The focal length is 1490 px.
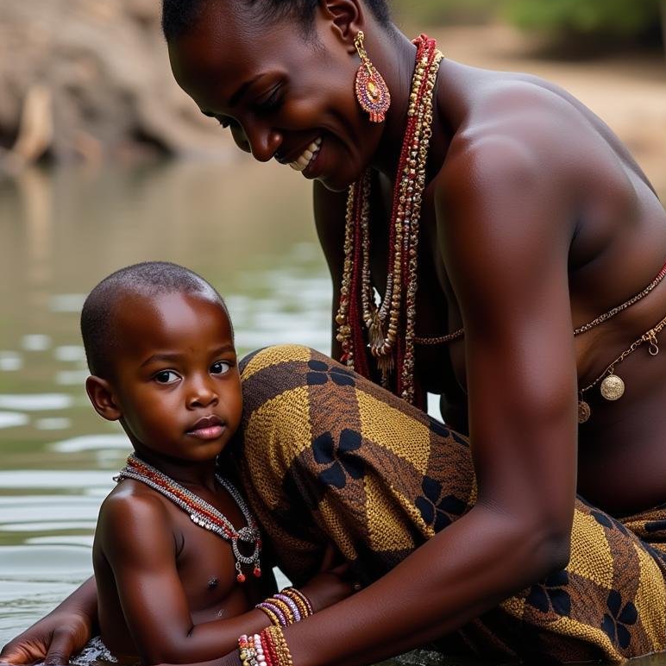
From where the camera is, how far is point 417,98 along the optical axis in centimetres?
294

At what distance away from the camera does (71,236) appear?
1125 cm

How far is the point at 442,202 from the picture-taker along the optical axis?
2.60 meters

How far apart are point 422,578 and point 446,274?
2.03 ft

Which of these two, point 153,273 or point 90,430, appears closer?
point 153,273

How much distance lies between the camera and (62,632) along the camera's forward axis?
10.2ft

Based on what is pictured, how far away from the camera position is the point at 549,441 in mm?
2564

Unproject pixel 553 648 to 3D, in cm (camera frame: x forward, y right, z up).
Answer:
(290, 43, -61)

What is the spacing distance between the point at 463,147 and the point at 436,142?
0.36 metres

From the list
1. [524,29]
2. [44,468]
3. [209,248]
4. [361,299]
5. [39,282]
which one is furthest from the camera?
[524,29]

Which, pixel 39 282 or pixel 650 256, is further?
pixel 39 282

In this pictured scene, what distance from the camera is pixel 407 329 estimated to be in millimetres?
3167

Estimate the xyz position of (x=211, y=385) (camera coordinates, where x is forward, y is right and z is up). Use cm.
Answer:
(300, -24, -10)

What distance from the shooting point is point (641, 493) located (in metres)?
3.07

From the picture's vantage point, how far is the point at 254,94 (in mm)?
2744

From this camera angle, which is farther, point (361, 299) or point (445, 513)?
point (361, 299)

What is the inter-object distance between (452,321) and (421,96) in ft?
1.48

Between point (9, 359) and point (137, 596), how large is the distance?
381 centimetres

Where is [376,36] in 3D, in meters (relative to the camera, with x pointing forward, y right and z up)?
(2.84, 0.08, 0.57)

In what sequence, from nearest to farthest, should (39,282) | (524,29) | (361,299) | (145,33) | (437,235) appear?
1. (437,235)
2. (361,299)
3. (39,282)
4. (145,33)
5. (524,29)

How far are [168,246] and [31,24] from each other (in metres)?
13.5

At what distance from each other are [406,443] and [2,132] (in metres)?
19.0

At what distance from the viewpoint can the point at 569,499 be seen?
261 cm
